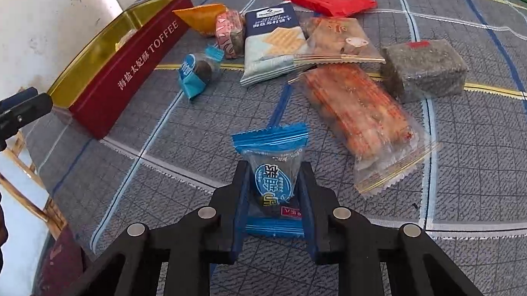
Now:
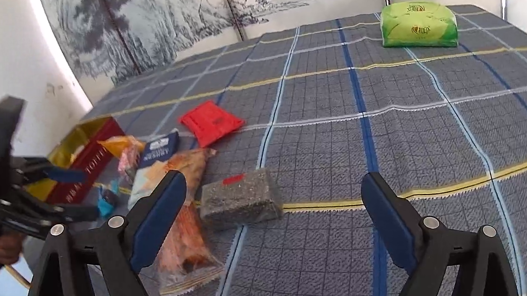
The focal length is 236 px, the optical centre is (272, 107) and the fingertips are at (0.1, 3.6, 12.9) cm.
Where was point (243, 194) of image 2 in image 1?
[441, 58]
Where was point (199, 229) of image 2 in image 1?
[391, 97]
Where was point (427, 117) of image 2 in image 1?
out of view
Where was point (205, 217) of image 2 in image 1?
[407, 78]
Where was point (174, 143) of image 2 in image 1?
[293, 13]
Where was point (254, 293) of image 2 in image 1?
[463, 173]
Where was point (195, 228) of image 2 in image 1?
[388, 96]
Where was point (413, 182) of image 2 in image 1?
out of view
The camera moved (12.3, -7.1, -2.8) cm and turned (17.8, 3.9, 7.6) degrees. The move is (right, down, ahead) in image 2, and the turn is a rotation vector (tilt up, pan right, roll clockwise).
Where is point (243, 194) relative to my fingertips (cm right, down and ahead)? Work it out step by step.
Same point in image 1: (441, 58)
Lens distortion: too large to triangulate
Depth ≈ 16.7 cm
Right of the camera ≈ -2.2 cm
Down from the camera ≈ 6.5 cm
From the fingertips = (right, down, depth) - fingertips = (-2.2, 6.5, 16.7) - (0.1, 3.6, 12.9) = (-2.3, 2.9, 3.8) cm
Would closing now pinch that exact spot? no
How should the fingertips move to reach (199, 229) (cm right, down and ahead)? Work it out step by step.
Same point in image 1: (391, 97)
Lens distortion: too large to triangulate
Depth ≈ 16.4 cm
Right of the camera ≈ -5.8 cm
Down from the camera ≈ 9.8 cm
From the fingertips = (right, down, depth) - fingertips = (-5.8, 9.8, 16.4) - (0.1, 3.6, 12.9) = (-5.9, 6.2, 3.5) cm
Would closing now pinch that exact spot? no
